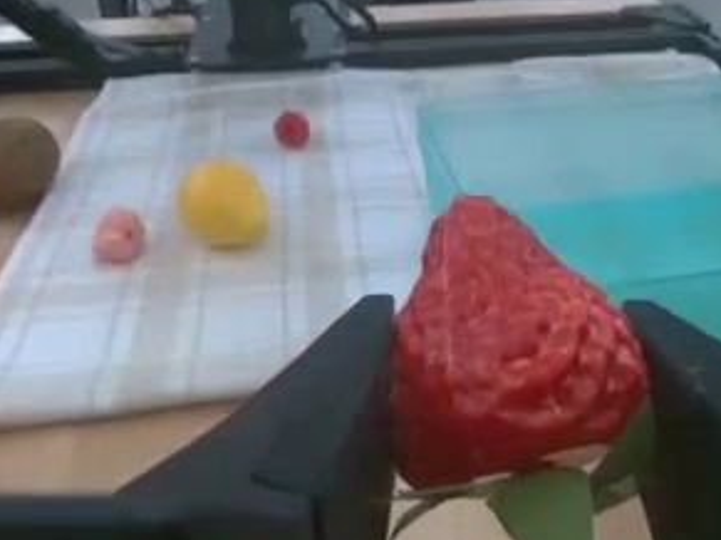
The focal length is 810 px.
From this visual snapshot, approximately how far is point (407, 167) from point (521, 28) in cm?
26.9

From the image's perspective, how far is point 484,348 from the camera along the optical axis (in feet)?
0.29

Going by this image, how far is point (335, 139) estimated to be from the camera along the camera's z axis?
0.54 m

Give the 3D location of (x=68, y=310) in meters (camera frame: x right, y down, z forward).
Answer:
(-0.138, 0.019, 0.396)

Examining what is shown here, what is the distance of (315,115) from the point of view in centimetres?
57.3

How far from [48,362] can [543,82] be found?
41.3cm

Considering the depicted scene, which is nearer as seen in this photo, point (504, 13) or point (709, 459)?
point (709, 459)

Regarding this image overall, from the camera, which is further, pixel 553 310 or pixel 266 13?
pixel 266 13

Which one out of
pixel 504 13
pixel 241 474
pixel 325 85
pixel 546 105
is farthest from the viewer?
pixel 504 13

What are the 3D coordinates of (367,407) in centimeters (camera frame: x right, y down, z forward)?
(0.1, 1.4, 8.2)

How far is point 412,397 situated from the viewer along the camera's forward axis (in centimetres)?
8.9

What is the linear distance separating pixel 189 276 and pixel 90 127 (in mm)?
212

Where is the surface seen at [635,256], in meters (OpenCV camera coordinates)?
(0.145, -0.007, 0.413)

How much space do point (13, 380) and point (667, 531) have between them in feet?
1.05

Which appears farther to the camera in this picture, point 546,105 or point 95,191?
point 95,191

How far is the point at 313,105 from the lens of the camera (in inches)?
23.17

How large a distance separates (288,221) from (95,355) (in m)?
0.13

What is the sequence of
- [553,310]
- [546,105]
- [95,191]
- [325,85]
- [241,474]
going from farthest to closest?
1. [325,85]
2. [95,191]
3. [546,105]
4. [553,310]
5. [241,474]

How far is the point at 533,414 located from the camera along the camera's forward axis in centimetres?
8.3

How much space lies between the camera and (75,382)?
351 millimetres

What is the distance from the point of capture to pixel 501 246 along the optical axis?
9.9cm

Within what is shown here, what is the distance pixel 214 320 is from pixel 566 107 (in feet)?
0.73

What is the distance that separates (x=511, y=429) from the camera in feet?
0.27
